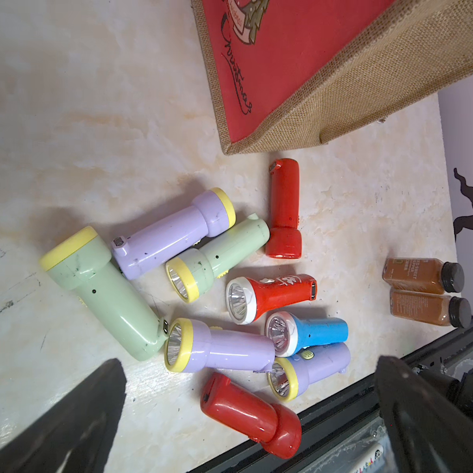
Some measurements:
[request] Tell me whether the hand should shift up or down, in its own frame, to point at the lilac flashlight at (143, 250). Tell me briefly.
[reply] Go down.
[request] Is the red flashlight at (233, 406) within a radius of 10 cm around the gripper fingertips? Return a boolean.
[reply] false
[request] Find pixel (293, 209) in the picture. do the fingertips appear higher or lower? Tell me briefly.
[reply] In the picture, the fingertips appear lower than pixel (293, 209).
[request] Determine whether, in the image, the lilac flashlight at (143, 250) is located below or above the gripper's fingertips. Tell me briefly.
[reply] The lilac flashlight at (143, 250) appears above the gripper's fingertips in the image.
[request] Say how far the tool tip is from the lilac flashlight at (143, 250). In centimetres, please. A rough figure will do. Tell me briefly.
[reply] 18 cm, roughly.
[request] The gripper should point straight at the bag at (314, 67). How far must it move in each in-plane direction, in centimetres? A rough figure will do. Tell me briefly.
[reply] The move is 5 cm right and 10 cm up.
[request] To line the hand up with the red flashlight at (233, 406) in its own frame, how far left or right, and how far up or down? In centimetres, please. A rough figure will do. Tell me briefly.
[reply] Shift 2 cm left and 19 cm down.
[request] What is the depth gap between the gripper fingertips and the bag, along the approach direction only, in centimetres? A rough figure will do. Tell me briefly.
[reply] 18 cm in the pointing direction.
